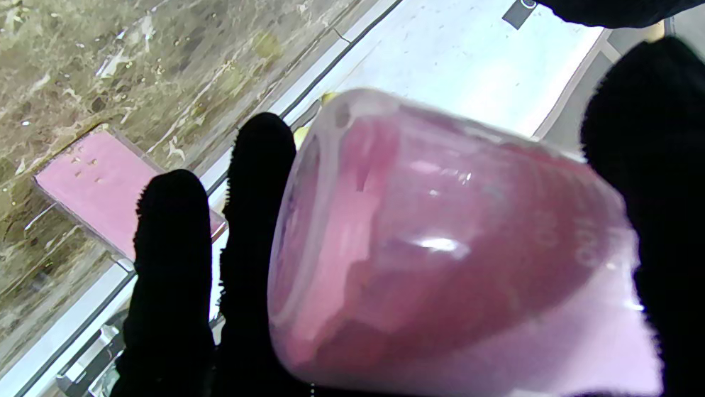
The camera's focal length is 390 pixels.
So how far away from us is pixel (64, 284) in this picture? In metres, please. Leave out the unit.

0.390

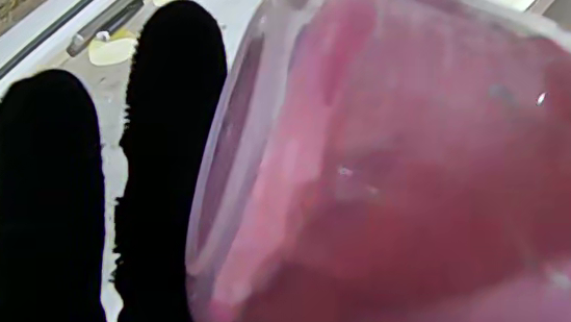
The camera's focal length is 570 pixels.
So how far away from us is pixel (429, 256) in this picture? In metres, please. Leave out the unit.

0.073

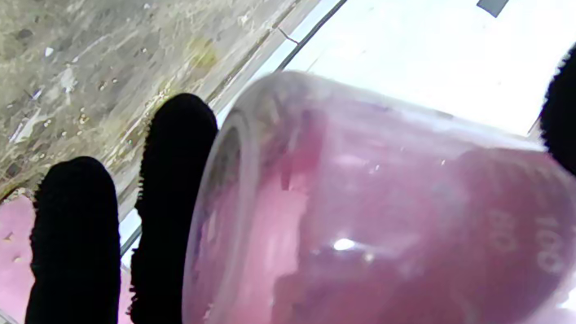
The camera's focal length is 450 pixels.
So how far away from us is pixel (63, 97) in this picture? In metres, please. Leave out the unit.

0.225

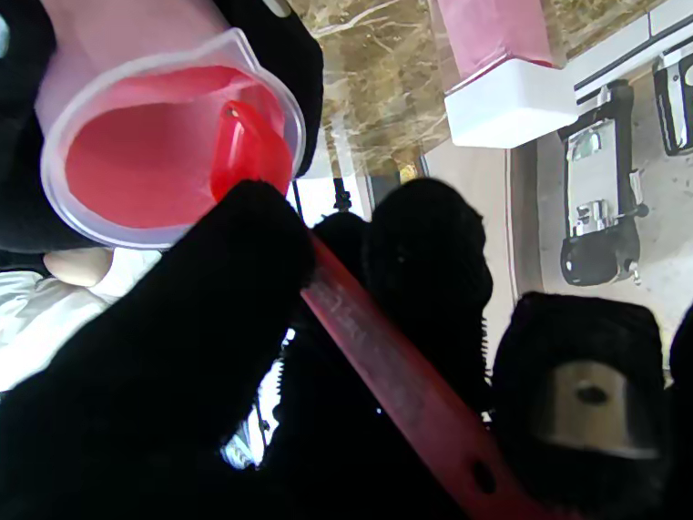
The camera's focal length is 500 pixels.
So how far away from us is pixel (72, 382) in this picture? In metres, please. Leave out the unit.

0.064

